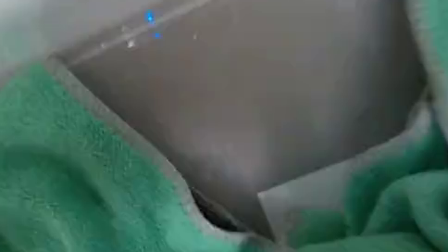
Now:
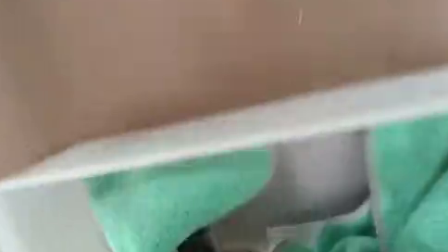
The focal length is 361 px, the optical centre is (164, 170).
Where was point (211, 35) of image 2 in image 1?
out of view
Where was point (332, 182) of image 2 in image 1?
[358, 85]
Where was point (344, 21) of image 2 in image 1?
out of view
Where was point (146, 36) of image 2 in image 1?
out of view
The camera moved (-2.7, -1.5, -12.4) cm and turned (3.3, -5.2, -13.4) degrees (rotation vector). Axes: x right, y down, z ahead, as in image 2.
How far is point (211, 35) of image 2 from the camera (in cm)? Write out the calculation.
In image 1: out of view, so can't triangulate
Depth ≈ 23.6 cm
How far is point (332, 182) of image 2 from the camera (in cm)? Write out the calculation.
In image 1: (358, 85)
Lens distortion: small
With the camera's turn undone = (358, 85) rotated by (-3.3, 5.2, 13.4) degrees = (413, 156)
Disparity in x = 413 − 332 = 81 px
Pixels from centre = 413 − 164 = 249 px
Depth = (focal length × move right − pixels from centre × move ahead) ÷ disparity = (361 × (-2.7) − 249 × (-12.4)) ÷ 81 = (-974.7 − (-3087.6)) ÷ 81 = 2112.9 ÷ 81 = 26.1 cm
